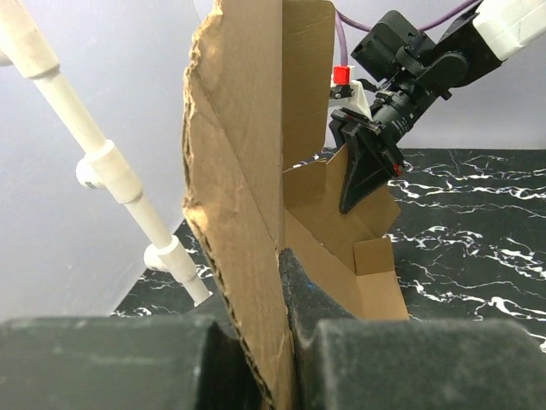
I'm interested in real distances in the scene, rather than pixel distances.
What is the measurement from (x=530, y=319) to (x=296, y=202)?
32.5cm

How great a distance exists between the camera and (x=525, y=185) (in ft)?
1.95

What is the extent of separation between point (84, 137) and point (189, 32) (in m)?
0.52

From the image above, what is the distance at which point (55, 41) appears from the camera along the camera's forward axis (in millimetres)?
569

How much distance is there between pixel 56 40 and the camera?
0.57 meters

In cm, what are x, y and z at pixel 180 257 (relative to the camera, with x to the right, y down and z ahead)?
(-12.1, 6.9, 48.7)

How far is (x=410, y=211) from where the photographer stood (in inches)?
24.79

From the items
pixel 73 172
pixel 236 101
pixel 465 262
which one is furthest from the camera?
pixel 73 172

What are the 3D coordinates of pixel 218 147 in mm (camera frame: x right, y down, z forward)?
(-11, -11, 72)

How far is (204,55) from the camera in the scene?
0.08m

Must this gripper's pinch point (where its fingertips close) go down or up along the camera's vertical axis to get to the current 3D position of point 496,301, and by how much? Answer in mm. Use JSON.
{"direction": "down", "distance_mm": 107}

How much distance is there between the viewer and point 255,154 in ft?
0.34

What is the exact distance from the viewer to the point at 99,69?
2.071ft

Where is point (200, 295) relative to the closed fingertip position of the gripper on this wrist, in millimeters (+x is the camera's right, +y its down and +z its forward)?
(-107, 114, 391)

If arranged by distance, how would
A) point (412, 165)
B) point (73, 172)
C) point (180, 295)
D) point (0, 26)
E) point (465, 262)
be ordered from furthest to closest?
point (412, 165) → point (180, 295) → point (73, 172) → point (465, 262) → point (0, 26)

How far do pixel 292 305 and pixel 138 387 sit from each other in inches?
2.26

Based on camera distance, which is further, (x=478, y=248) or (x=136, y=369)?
(x=478, y=248)

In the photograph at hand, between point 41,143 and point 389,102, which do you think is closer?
point 389,102

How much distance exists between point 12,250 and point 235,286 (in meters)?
0.60

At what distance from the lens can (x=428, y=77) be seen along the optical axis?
406mm

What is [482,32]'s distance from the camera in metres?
0.36

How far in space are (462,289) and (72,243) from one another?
60.6cm

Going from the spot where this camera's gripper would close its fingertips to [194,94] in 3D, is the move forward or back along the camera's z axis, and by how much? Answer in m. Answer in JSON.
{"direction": "back", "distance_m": 0.079}

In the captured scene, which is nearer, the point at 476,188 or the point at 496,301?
the point at 496,301

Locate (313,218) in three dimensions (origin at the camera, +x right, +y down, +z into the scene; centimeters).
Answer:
(5.2, 1.7, 47.3)

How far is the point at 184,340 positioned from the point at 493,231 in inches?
24.55

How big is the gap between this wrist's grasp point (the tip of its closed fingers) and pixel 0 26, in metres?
0.32
